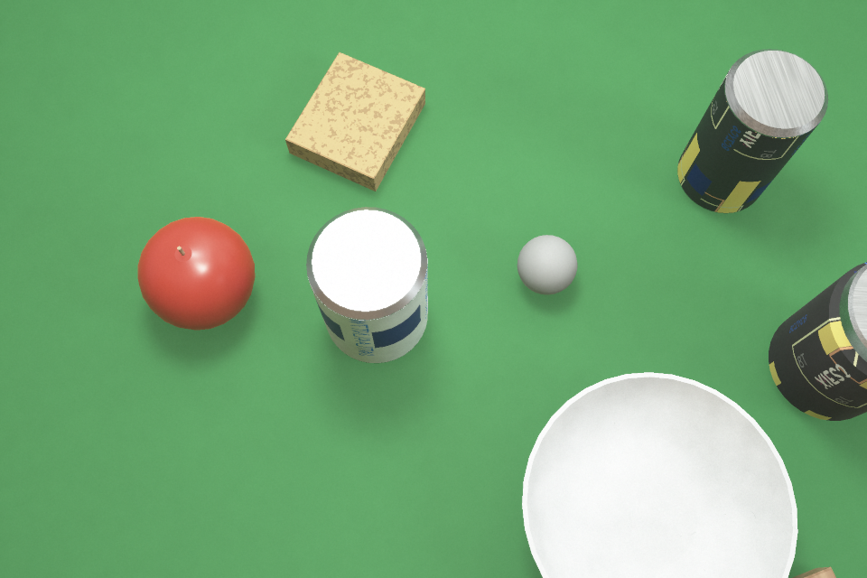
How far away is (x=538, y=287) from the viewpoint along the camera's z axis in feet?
1.99

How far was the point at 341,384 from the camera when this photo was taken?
610 mm

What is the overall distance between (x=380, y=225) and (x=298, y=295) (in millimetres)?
129

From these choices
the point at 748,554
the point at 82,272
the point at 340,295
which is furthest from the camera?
the point at 82,272

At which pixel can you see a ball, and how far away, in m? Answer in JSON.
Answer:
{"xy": [547, 265], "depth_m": 0.597}

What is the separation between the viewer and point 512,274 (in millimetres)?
639

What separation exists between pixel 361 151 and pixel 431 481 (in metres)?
0.25

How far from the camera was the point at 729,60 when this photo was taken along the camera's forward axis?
70.2 centimetres

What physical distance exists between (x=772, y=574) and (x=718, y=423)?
3.86 inches

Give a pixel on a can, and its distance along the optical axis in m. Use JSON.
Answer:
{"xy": [751, 129], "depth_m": 0.547}

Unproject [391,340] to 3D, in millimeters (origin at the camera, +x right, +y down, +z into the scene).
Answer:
(-28, 34, 567)

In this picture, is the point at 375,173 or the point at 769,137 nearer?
the point at 769,137

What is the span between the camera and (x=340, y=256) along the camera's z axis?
1.721ft

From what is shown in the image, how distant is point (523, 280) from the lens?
0.61 meters

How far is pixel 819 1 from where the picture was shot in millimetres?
722

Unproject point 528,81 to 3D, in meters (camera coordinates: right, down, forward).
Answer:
(0.077, -0.167, 0.695)

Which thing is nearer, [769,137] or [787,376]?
[769,137]

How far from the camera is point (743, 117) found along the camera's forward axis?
1.795 ft

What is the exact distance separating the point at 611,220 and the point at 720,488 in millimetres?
208
